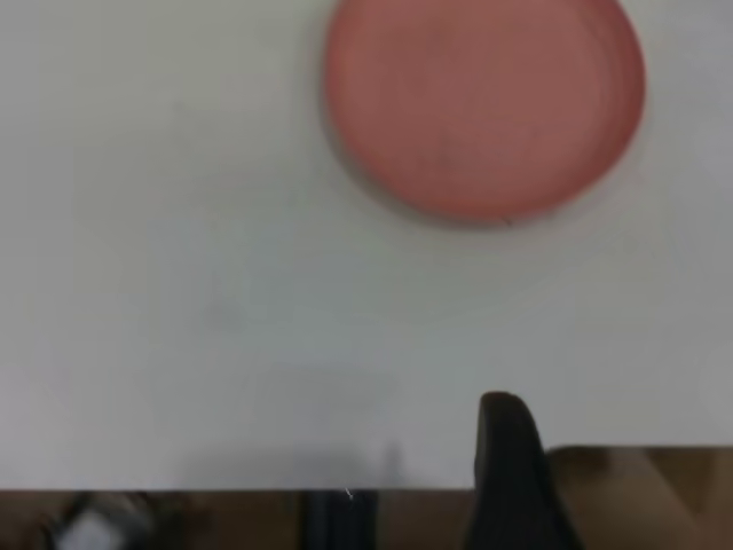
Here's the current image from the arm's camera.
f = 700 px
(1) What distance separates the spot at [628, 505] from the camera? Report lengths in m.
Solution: About 0.398 m.
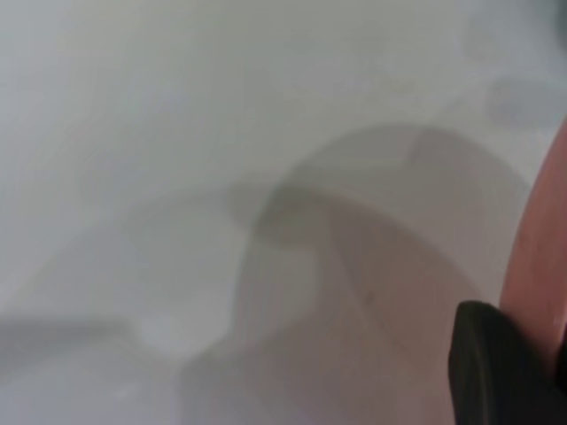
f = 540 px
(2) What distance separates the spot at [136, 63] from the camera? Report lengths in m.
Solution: About 0.196 m.
